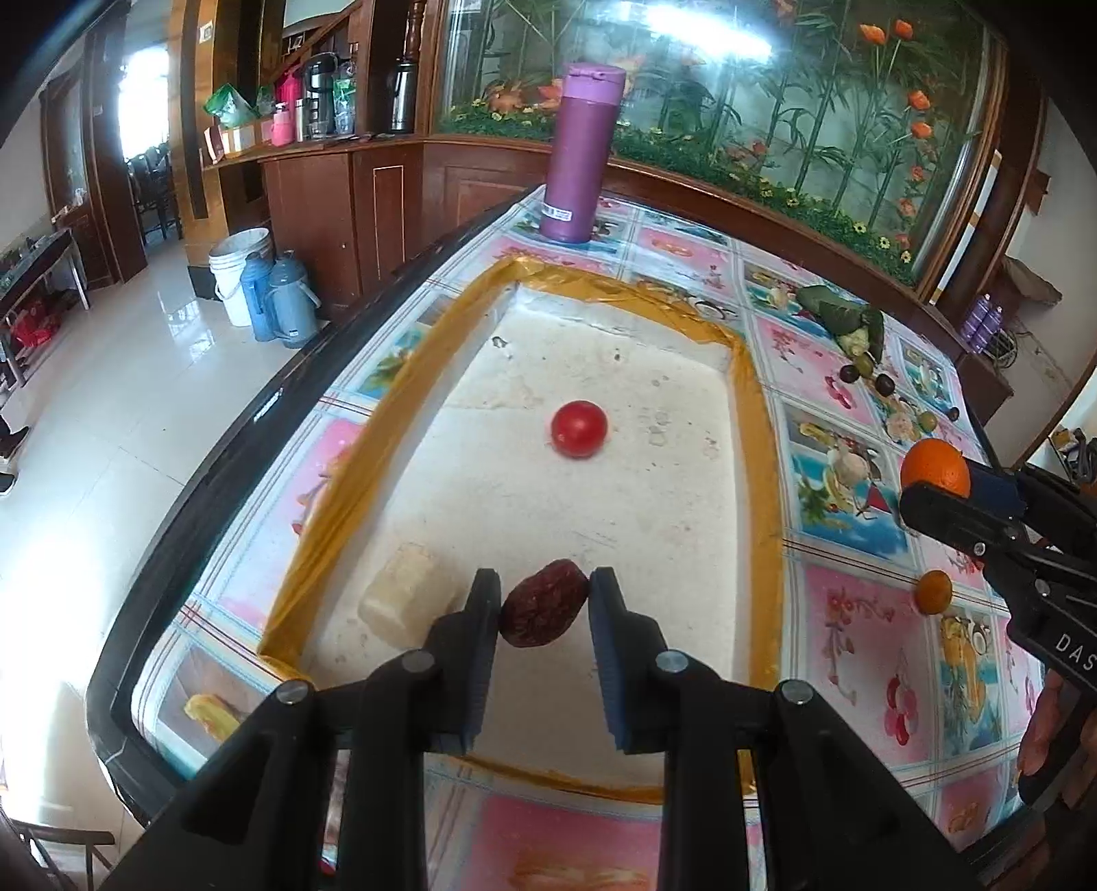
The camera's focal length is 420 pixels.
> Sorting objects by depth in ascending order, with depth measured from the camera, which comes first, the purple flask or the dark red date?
The dark red date
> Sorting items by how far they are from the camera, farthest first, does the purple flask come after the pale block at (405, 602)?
No
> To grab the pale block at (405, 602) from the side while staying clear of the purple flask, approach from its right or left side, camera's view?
Left
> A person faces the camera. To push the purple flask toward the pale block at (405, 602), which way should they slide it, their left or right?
Right
